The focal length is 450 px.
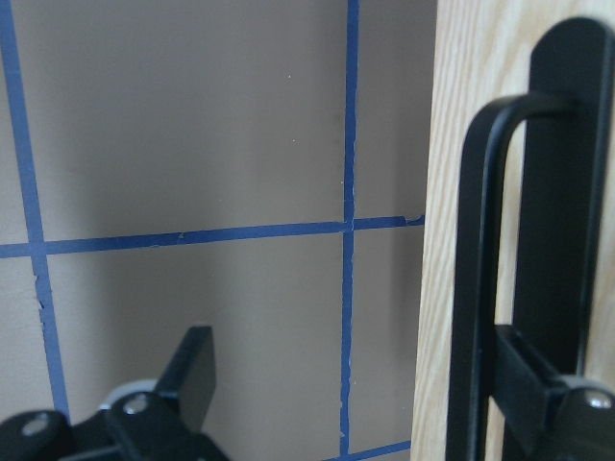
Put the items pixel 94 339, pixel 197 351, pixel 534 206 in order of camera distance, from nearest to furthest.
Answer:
pixel 197 351, pixel 534 206, pixel 94 339

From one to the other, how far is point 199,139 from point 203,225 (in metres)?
0.066

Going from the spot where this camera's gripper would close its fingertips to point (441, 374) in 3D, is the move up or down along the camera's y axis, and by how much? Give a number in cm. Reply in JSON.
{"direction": "down", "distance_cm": 3.4}

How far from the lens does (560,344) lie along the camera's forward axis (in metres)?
0.147

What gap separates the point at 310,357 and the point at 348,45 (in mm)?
269

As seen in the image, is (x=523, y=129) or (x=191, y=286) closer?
(x=523, y=129)

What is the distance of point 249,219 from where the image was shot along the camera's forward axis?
1.192ft

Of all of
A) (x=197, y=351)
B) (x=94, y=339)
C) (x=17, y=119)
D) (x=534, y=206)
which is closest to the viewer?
(x=197, y=351)

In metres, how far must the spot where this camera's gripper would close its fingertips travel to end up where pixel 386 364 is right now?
0.296

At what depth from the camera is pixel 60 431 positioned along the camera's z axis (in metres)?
0.092

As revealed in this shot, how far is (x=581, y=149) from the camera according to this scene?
13.6 centimetres

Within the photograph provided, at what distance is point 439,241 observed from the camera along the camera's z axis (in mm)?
218

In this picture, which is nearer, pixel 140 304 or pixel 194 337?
pixel 194 337

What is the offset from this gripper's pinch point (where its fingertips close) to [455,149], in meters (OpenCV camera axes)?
(0.051, -0.074, 0.043)

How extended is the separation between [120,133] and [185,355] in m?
0.247

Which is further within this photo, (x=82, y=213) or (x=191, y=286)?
(x=191, y=286)

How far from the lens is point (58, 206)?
32.1cm

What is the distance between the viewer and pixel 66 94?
12.09 inches

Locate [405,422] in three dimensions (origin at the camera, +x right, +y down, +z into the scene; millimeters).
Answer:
(92, 197, 458)

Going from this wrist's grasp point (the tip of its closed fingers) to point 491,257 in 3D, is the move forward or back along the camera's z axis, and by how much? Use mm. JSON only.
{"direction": "back", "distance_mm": 33}

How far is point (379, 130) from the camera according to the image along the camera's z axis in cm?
37.8

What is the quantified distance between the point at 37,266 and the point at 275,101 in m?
0.213

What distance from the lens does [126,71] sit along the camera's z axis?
12.38 inches

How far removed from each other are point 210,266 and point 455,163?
0.227 m

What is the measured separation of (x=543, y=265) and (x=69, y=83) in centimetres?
31.0

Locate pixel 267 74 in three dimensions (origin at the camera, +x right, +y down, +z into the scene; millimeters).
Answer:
(-36, -118, 342)

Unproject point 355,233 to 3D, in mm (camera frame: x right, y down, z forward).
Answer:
(35, 4, 394)
